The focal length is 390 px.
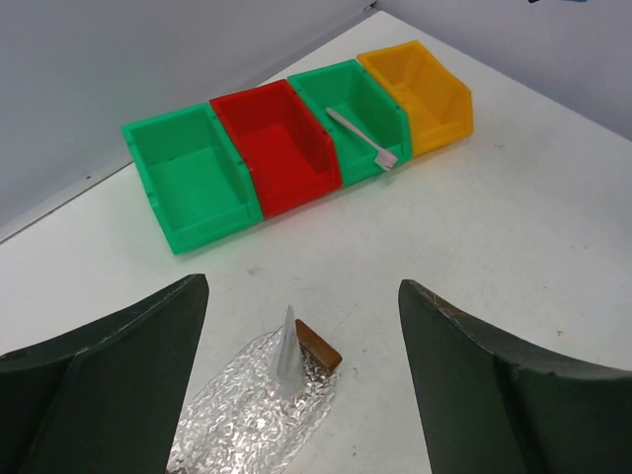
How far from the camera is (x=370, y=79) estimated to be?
582mm

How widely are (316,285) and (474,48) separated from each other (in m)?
0.626

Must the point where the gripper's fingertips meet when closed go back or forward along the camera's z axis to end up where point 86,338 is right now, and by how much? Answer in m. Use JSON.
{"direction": "back", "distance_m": 0.064}

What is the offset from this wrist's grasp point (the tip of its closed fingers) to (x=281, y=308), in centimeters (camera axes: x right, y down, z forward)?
(-3.4, 6.4, 32.3)

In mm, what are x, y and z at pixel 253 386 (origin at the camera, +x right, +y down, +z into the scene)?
(-66, 157, 420)

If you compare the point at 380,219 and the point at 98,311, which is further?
the point at 380,219

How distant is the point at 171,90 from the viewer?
23.67 inches

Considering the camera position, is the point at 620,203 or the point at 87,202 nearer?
the point at 87,202

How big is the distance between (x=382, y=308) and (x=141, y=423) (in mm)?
406

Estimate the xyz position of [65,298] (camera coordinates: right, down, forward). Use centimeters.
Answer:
(-29.7, 6.9, 46.0)

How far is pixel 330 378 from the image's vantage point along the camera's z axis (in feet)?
1.397

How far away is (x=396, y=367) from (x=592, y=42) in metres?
0.642

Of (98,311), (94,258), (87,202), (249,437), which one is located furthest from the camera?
(87,202)

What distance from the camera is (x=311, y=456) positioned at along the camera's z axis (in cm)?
39.3

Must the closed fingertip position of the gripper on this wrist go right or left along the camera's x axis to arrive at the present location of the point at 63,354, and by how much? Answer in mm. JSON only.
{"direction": "left", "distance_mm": 43}

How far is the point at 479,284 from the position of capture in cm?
50.4

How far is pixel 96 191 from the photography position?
0.542m

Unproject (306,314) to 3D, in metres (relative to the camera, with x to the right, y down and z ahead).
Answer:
(-0.009, 0.088, 0.470)

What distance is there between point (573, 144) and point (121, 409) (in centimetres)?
77.1

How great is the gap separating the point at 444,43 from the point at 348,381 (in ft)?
2.279

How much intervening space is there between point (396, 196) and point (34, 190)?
50.9 centimetres

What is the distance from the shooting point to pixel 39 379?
2.40 inches

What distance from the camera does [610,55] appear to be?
0.641 metres

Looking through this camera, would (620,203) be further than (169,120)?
Yes

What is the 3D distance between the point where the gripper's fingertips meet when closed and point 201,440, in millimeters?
323

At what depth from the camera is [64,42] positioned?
1.454ft

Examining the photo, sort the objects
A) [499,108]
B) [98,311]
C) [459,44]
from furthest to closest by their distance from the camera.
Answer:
[459,44] → [499,108] → [98,311]
